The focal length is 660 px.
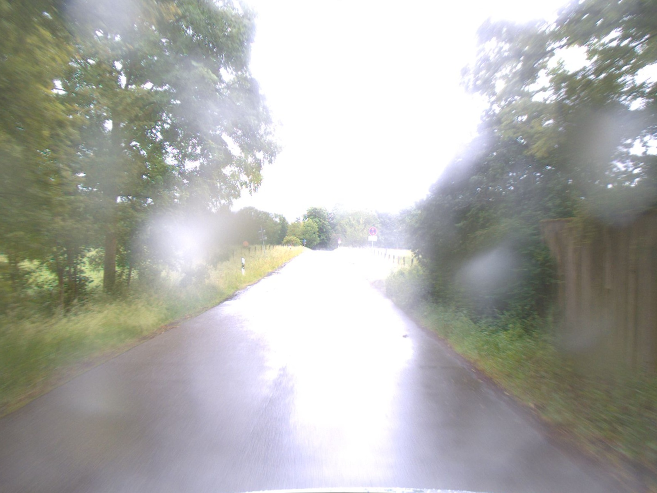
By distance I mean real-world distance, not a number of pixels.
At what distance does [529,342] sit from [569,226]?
2.06 metres

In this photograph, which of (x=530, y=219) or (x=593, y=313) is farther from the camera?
(x=530, y=219)

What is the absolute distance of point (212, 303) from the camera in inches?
737

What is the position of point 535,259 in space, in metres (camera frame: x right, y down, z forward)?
(3.47, 0.21, 11.05)

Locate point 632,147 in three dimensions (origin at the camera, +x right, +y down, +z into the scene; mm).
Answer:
(5760, -1784, 12459)

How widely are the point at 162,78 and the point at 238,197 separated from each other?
22.9 feet

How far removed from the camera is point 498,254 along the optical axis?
459 inches

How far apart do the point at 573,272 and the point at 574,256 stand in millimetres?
240

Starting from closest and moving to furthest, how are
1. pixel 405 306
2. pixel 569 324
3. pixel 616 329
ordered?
pixel 616 329 → pixel 569 324 → pixel 405 306

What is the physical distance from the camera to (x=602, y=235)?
9.40 meters

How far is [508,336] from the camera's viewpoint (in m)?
9.82

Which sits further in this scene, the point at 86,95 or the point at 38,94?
the point at 86,95

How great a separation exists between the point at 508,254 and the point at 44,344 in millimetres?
7581

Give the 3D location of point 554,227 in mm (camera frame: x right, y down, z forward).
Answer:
(3833, -310, 11194)

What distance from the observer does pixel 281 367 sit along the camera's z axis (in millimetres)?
8509

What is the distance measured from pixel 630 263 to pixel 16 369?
749cm

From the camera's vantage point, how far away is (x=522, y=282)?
37.1 feet

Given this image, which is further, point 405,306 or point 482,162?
point 405,306

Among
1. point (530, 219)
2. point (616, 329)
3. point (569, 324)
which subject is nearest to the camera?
point (616, 329)

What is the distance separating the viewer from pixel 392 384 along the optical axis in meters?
7.50

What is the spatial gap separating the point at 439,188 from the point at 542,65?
4.85 metres

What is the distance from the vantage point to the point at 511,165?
522 inches

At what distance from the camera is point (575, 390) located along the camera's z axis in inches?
278
